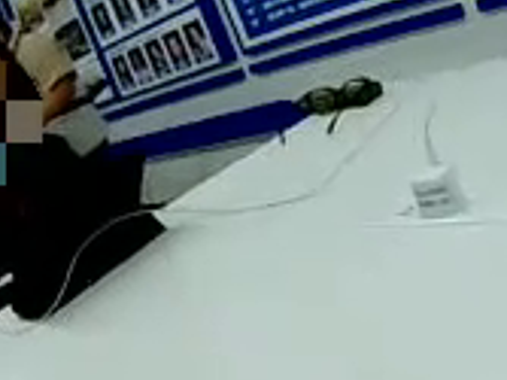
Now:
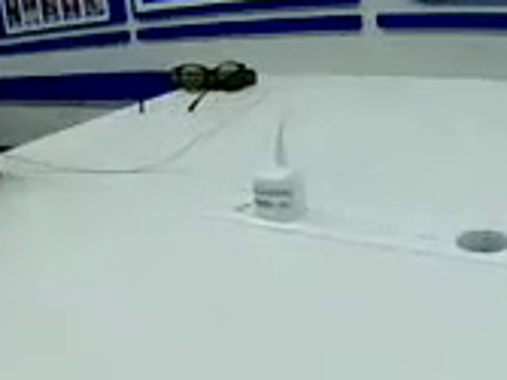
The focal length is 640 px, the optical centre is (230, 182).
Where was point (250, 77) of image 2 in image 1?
[376, 88]
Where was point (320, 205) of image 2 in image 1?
[476, 194]
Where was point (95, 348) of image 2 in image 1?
[307, 361]
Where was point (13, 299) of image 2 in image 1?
[217, 336]
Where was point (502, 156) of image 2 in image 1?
out of view
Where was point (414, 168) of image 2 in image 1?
out of view
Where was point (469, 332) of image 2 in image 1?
out of view
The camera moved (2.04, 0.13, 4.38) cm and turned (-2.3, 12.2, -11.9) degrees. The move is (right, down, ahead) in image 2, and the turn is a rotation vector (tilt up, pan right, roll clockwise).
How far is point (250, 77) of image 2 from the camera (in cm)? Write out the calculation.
Match in image 1: (376, 88)
Lens distortion: small
With the camera's turn undone = (376, 88) rotated by (2.3, -12.2, 11.9) degrees = (257, 82)
Disparity in x = 257 − 250 = 7 px, too small to triangulate
Depth ≈ 112.1 cm
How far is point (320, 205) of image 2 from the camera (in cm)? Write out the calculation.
Match in image 1: (476, 194)
Lens distortion: too large to triangulate
Depth ≈ 54.3 cm
